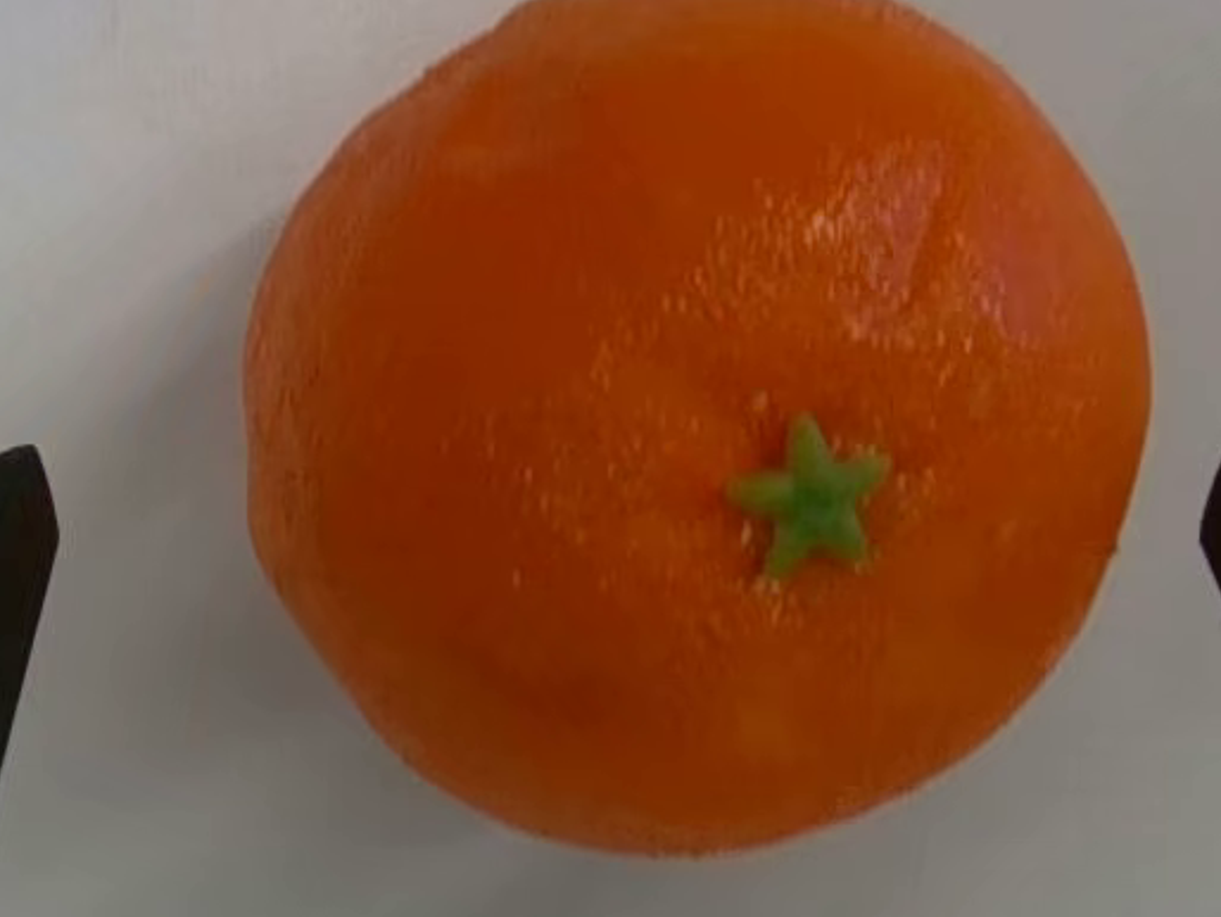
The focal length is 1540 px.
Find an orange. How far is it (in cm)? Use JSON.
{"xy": [697, 369], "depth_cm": 10.3}
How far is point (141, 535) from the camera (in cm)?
17.1
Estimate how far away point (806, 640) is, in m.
0.11
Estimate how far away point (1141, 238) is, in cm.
18.0
